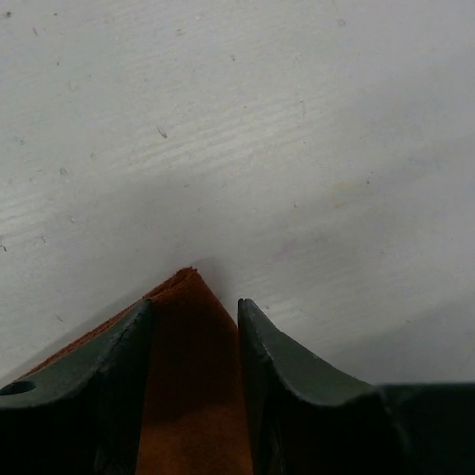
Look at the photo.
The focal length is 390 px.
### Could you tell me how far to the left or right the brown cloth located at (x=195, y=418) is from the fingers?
left 0.2 centimeters

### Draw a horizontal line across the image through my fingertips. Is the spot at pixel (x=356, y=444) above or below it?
below

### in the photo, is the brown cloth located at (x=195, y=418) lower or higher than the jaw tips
lower

